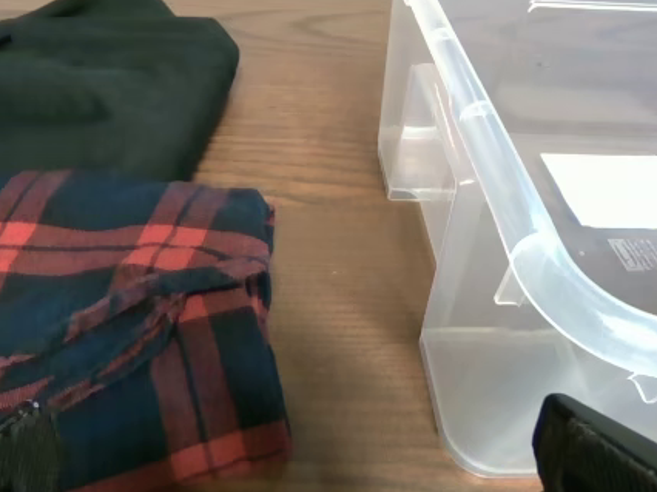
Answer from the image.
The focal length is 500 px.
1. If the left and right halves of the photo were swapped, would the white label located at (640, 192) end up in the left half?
yes
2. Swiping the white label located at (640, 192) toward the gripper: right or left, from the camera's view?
left
